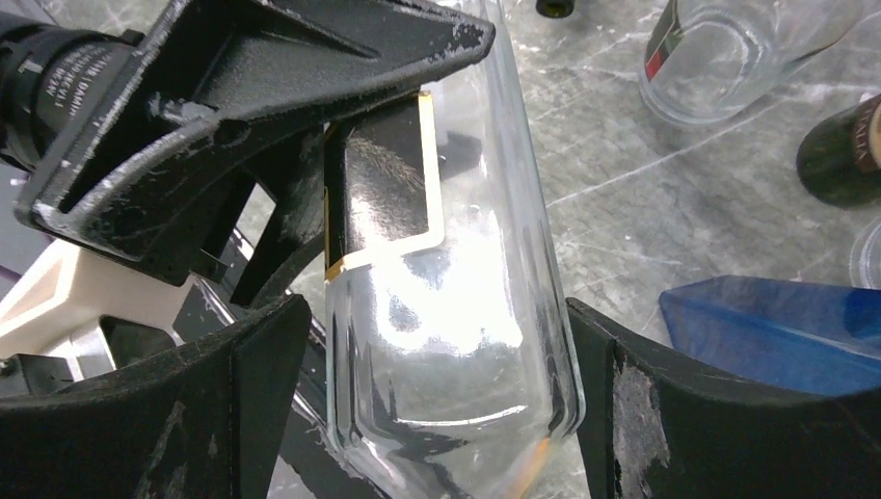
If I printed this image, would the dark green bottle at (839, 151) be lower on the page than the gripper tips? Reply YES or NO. NO.
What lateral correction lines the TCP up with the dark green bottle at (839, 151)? Right by 26.5 cm.
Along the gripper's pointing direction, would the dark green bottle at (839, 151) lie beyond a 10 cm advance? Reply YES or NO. YES.
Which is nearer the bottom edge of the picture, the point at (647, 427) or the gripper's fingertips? The point at (647, 427).
